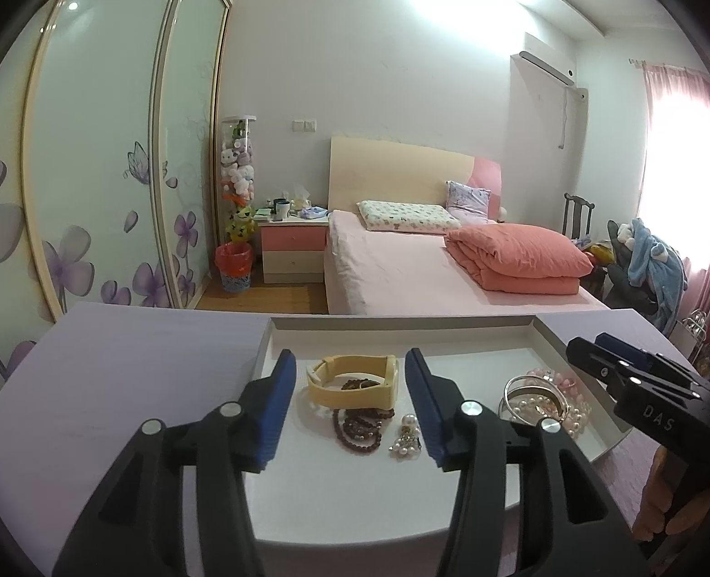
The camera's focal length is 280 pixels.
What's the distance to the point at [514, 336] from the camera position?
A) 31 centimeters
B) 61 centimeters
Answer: A) 31 centimeters
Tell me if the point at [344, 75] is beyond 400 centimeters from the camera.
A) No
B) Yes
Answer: A) No
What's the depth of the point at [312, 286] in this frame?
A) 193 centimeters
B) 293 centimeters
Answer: A) 193 centimeters
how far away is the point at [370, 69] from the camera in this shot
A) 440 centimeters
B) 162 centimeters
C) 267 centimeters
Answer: B) 162 centimeters
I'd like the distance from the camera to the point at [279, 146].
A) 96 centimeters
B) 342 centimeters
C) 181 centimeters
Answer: C) 181 centimeters
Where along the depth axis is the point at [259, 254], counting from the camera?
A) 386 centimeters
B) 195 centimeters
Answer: B) 195 centimeters
